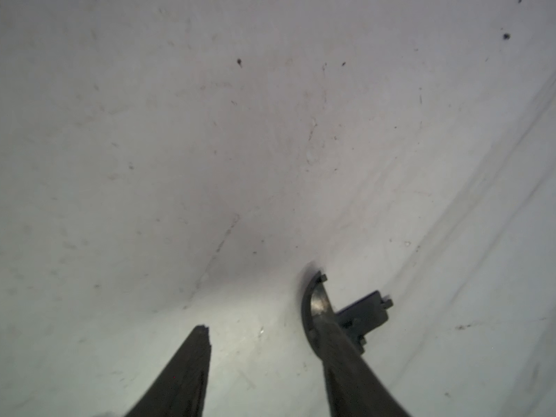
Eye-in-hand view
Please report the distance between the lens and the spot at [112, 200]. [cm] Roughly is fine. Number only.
11
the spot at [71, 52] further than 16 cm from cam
no
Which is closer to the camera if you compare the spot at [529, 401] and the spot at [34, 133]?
spot at [34, 133]
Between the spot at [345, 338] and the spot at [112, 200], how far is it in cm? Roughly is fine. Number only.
12
